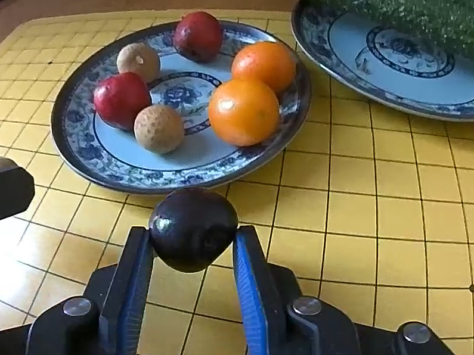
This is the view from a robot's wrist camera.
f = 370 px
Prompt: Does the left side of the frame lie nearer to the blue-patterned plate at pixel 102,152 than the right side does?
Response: Yes.

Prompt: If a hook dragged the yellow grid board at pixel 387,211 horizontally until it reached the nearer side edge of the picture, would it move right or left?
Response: Right.

